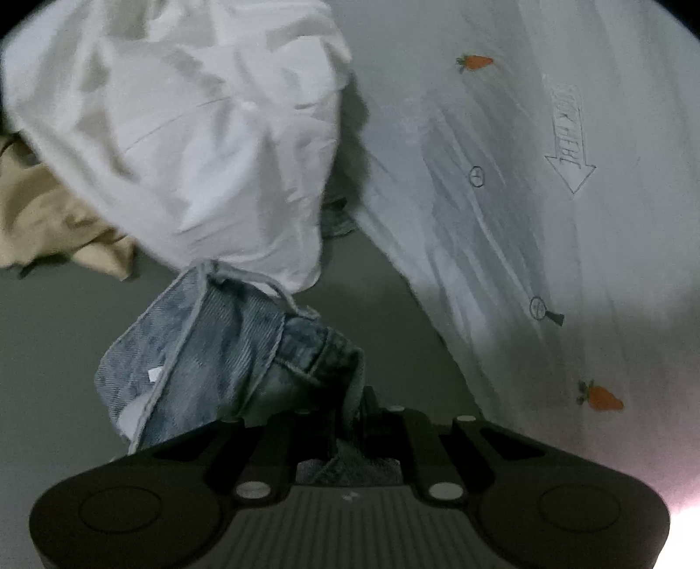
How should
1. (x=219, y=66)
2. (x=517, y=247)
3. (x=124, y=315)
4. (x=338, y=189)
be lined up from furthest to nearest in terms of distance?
(x=338, y=189) > (x=517, y=247) > (x=124, y=315) > (x=219, y=66)

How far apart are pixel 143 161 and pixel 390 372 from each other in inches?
13.23

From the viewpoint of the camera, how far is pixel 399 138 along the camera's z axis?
1.416 feet

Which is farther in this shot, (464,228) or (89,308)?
(464,228)

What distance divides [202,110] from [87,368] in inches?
9.62

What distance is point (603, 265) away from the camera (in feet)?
0.956

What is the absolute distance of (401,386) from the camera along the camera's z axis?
14.63 inches

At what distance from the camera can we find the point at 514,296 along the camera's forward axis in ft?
1.245

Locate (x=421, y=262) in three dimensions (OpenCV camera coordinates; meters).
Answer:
(0.092, -0.082, 0.457)

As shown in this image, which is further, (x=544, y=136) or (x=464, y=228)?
(x=464, y=228)

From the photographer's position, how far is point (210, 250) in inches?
9.67

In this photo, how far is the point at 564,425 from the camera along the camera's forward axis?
34.6 centimetres

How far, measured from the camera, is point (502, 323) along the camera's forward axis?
395 mm

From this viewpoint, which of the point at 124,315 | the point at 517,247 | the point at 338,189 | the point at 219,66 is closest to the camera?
the point at 219,66

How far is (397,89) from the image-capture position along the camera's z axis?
410 millimetres

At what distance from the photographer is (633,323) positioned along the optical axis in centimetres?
27.7

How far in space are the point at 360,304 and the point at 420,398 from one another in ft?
0.461

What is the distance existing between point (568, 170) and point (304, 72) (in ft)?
1.012

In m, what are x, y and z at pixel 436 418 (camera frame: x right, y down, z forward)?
(0.095, 0.119, 0.369)

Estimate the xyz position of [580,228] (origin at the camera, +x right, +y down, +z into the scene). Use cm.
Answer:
(26.0, -10.6, 30.2)

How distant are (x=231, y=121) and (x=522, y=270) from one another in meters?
0.360

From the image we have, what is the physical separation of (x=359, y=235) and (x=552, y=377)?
34.7cm

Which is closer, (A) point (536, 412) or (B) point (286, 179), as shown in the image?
(B) point (286, 179)
